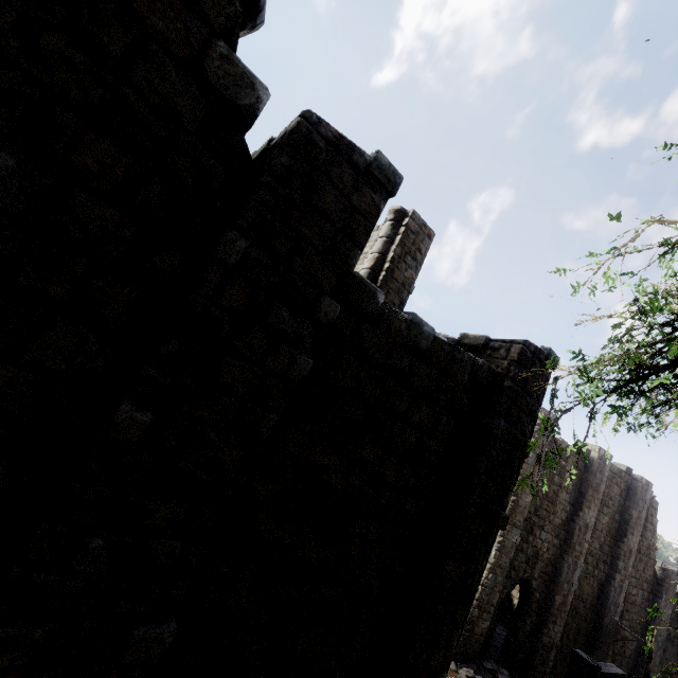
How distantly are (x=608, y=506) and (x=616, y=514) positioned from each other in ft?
2.76

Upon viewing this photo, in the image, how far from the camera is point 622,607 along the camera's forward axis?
19.1 meters

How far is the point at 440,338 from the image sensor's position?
17.1ft

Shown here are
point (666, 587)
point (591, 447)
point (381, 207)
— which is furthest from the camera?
point (666, 587)

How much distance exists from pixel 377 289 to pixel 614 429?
126 inches

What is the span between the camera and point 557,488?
18.1 metres

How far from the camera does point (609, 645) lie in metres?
15.9

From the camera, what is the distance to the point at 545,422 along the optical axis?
113 inches

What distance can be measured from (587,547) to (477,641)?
8.03 m

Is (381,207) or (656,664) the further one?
(656,664)

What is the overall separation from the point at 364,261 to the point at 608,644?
2123cm

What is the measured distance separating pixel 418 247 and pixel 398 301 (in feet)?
6.40

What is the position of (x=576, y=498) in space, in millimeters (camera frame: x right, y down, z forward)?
(13045, 8745, 18594)

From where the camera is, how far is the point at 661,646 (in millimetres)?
20375

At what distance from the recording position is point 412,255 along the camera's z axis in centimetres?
1084

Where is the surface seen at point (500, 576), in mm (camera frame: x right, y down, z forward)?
(7647, 11258, 16047)

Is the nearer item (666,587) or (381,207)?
(381,207)

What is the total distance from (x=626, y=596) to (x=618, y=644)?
2612 mm

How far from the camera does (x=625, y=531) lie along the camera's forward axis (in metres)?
19.5

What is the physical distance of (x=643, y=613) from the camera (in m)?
20.5

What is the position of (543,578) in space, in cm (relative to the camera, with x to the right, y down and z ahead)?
(1062, 1243, 1756)

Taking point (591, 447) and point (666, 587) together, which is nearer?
point (591, 447)

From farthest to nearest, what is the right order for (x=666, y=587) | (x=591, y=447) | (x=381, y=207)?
(x=666, y=587) → (x=591, y=447) → (x=381, y=207)
